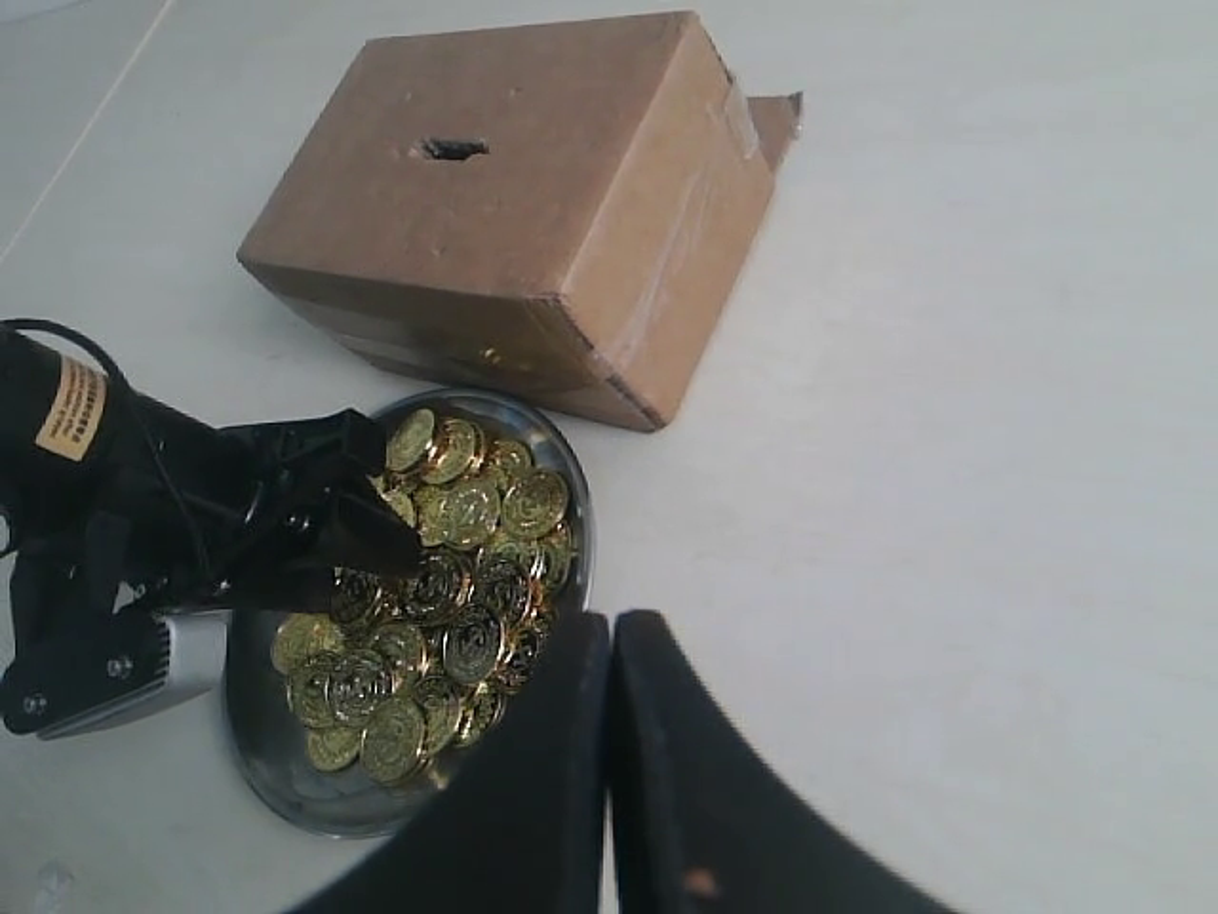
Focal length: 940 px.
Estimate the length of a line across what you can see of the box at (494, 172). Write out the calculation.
Real size ≈ 21.5 cm
Endpoints: (330, 101), (735, 276)
Size in pixels = √((735 - 330)² + (276 - 101)²) = 441 px
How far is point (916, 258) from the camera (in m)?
0.39
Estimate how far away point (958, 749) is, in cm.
30.2
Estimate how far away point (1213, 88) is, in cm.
36.8
